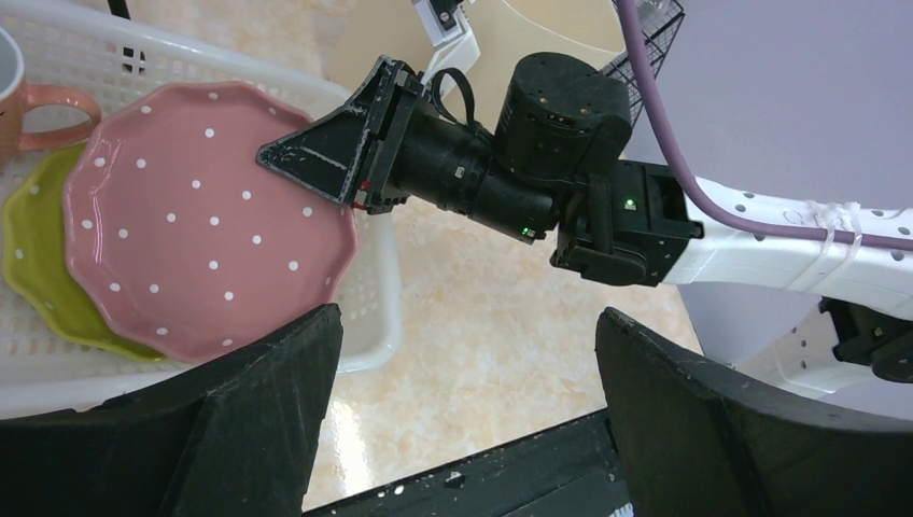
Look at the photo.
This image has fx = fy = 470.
you're the gripper. is the green plate at pixel (43, 292) less than 30 in from your fingertips? True or false?
Answer:
true
What's the horizontal offset of the pink plate at pixel (206, 238) from the tool tip in this view in inches? A rough figure will do. Use a full sentence.
Answer:
The lateral move that lines the hand up with the pink plate at pixel (206, 238) is 7 in to the left.
Forward distance along the gripper's pointing direction, fingertips to the pink plate at pixel (206, 238) in inches? A rough figure will do. Use a full sentence.
Answer:
The pink plate at pixel (206, 238) lies ahead of the gripper tips, along the gripper axis, by 6 in.
